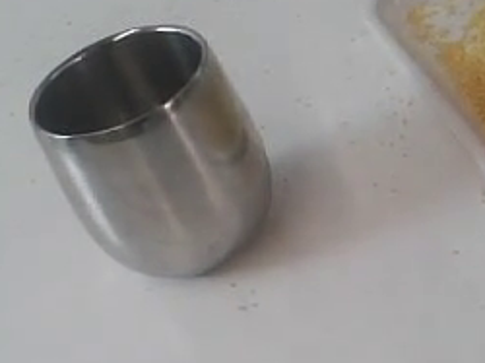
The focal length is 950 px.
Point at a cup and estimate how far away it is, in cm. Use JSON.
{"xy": [146, 134], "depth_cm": 31.8}
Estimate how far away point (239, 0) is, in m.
0.526
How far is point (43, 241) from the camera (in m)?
0.416
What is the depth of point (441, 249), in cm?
34.7
